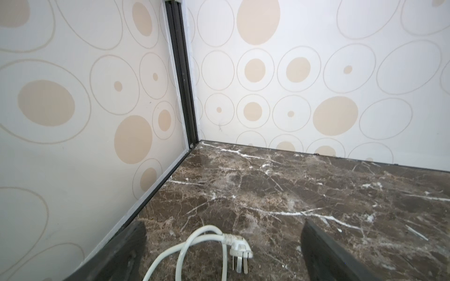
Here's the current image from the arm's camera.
Camera-to-white plug at [240, 248] range?
=> 219 millimeters
tell me up or down in the wrist image to point at the white plug at [240, 248]
=> down
How much left-right adjustment before the fingers are lined up with the white plug at [240, 248]?
=> 24 millimeters to the right
